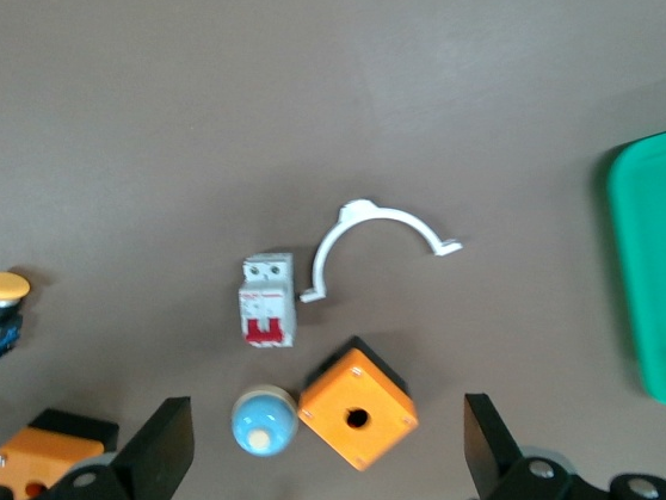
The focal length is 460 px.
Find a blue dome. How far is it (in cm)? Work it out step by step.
Pixel: (263, 421)
Edge pixels: (264, 384), (264, 456)
Span in pixels = 456 - 384 = 72 px
Real span ≈ 6.6 cm
Distance from the camera = focal length · real span / span in pixels = 460 · 6.6 / 72 = 42.2 cm
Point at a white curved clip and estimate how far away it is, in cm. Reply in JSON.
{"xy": [358, 211], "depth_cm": 41.3}
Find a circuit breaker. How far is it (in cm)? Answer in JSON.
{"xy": [269, 298], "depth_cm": 37.7}
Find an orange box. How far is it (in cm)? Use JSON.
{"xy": [358, 406], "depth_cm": 39.9}
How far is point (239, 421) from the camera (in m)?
0.44
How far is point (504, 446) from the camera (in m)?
0.12
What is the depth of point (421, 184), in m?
0.42
